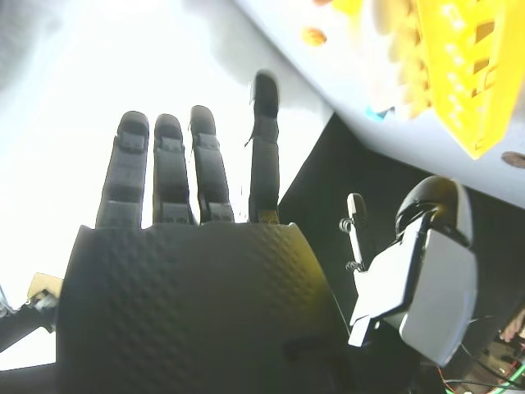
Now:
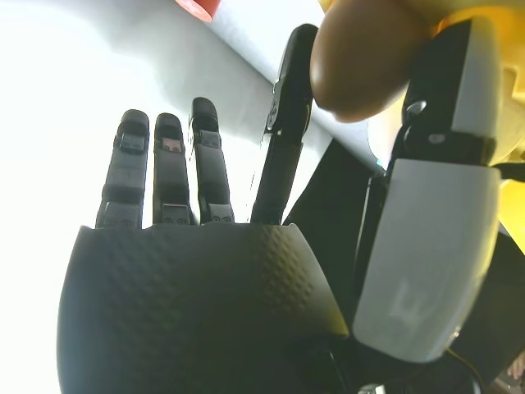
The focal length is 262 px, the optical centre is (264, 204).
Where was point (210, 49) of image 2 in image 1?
[243, 24]
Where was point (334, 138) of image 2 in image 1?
[335, 111]
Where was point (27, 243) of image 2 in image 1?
[109, 141]
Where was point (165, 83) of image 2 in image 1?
[212, 43]
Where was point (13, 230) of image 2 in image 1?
[102, 129]
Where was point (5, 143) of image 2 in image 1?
[109, 65]
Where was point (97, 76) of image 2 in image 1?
[171, 30]
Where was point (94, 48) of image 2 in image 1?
[171, 12]
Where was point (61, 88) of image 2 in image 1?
[149, 34]
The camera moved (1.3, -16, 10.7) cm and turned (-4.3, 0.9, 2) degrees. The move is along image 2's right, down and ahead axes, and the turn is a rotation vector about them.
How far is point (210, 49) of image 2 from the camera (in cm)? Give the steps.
Match in image 1: (243, 24)
Lens distortion: too large to triangulate
Depth by eye ≈ 32.6 cm
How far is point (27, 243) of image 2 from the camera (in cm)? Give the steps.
Match in image 1: (109, 141)
Lens distortion: too large to triangulate
Depth by eye ≈ 27.5 cm
